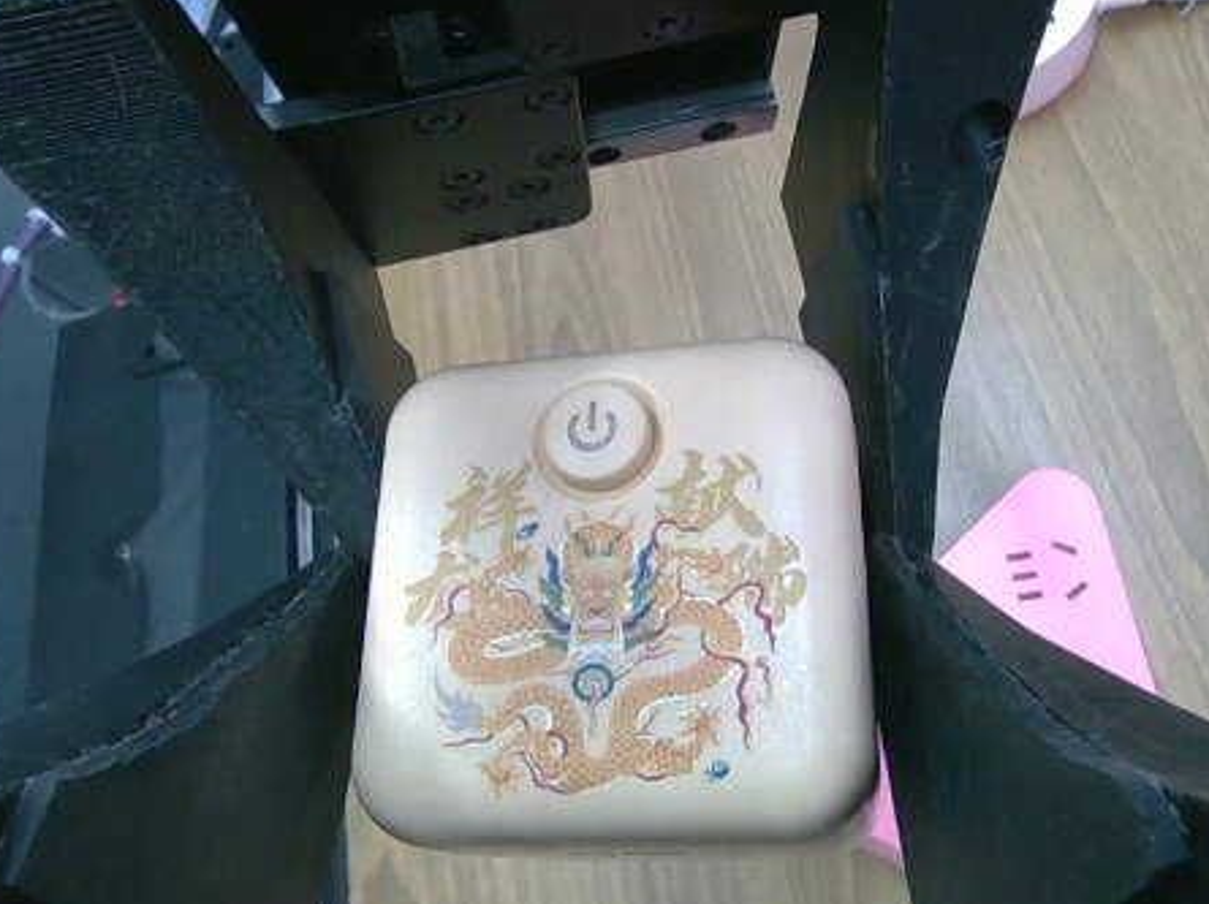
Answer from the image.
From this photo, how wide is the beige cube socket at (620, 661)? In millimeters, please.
It measures about 56 millimeters.
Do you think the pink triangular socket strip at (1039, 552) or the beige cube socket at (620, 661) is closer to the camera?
It's the beige cube socket.
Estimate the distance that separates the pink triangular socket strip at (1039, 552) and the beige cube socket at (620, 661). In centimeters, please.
It comes to 24 centimeters.
